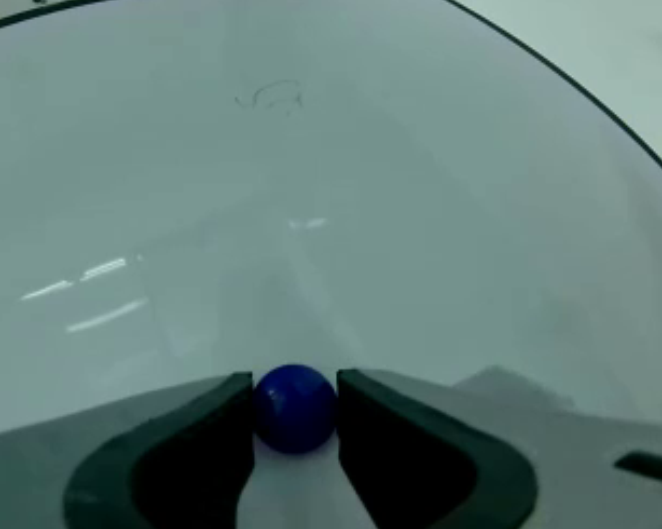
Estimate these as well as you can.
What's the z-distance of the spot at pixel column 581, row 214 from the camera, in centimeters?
approximately 21.2 cm
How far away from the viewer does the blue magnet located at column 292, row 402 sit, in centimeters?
approximately 11.6 cm
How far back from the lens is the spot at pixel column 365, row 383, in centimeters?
approximately 9.9 cm
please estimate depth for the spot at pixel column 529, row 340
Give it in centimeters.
approximately 14.8 cm
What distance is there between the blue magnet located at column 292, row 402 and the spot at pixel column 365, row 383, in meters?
approximately 0.033 m
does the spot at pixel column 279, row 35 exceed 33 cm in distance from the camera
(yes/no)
no
